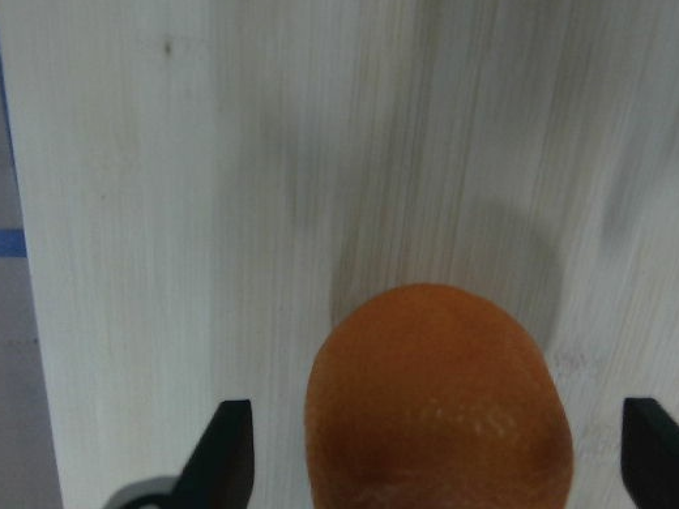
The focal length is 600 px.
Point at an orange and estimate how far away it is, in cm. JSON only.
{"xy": [435, 411], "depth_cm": 13.9}
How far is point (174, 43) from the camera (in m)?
0.154
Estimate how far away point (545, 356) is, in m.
0.202
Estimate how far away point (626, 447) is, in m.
0.144
